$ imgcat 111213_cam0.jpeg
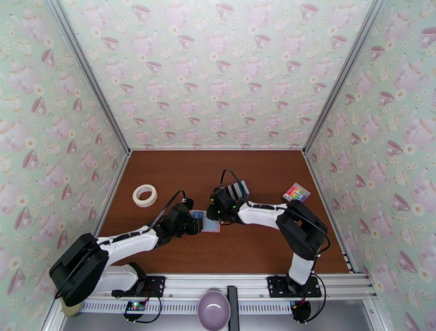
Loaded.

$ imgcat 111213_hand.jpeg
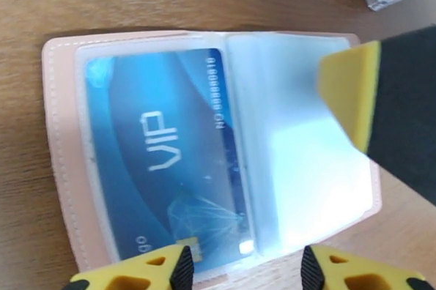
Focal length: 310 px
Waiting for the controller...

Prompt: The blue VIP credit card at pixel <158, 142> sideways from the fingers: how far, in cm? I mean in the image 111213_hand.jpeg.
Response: 3.6 cm to the left.

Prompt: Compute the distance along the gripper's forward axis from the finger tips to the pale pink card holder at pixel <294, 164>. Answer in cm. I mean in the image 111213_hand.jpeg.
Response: 4.9 cm.

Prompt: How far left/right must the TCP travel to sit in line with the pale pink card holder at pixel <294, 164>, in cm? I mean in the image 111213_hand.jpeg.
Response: 1.6 cm to the right.

